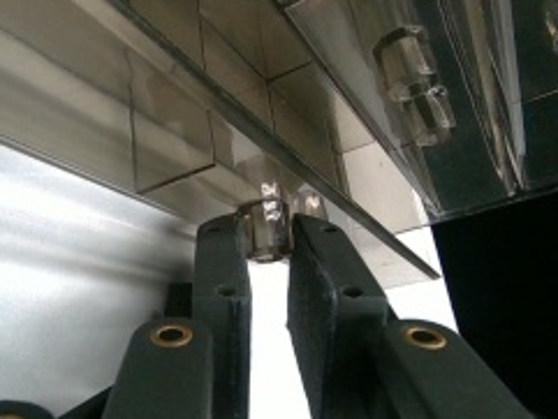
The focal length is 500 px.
The surface at <45, 123> lies at roughly 70 mm from the camera.
The surface at <380, 96> is at a depth of 102 mm.
Looking through the camera, the surface at <15, 123> is about 65 mm away.
As far as I can tell, the surface at <343, 26> is 83 mm from the camera.
The distance from the camera to the surface at <56, 364> is 72 mm.
The estimated depth of the surface at <376, 91> from the camera is 100 mm.
The surface at <262, 369> lies at roughly 115 mm from the camera.
